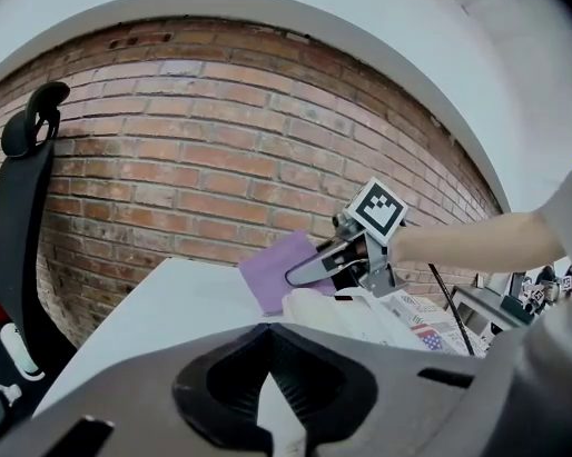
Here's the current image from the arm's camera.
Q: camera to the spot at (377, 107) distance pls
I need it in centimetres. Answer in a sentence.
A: In this image, the depth of the spot at (377, 107) is roughly 45.6 cm.
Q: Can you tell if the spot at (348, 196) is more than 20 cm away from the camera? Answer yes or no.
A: yes
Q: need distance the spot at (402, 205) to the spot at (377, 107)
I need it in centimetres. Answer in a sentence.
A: The spot at (402, 205) and the spot at (377, 107) sit about 46.0 cm from each other.
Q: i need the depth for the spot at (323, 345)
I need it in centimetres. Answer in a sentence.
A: Relative to the camera, the spot at (323, 345) sits at a depth of 6.9 cm.
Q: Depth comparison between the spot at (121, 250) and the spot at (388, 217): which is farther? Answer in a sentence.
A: Between the spot at (121, 250) and the spot at (388, 217), the greater distance from the camera belongs to the spot at (121, 250).
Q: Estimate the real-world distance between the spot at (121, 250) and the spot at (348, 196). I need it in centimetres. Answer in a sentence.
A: The segment joining the spot at (121, 250) and the spot at (348, 196) has a length of 67.6 cm.
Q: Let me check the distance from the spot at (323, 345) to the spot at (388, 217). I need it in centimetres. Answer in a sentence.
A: The spot at (323, 345) and the spot at (388, 217) sit about 18.9 cm from each other.
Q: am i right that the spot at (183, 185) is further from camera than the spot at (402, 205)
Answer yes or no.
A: yes
